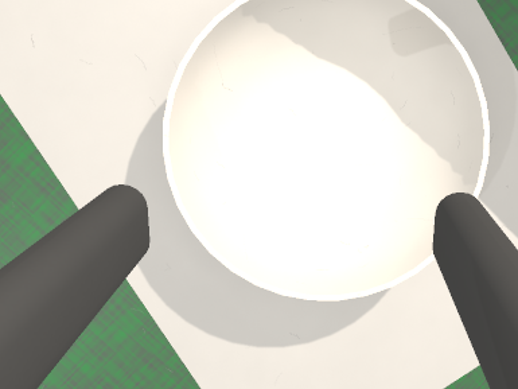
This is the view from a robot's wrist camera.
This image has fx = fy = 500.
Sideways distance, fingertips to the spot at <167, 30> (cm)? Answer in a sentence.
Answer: Taken left-right from the claw, the spot at <167, 30> is located 8.3 centimetres left.
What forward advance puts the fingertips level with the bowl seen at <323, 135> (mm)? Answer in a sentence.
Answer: Ignoring sideways offset, the bowl seen at <323, 135> is ahead of the fingertips along the gripper's axis by 156 millimetres.
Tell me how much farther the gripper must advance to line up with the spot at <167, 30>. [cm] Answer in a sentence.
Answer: Depth-wise, along the approach, the spot at <167, 30> lies in front of the fingers by 16.4 centimetres.
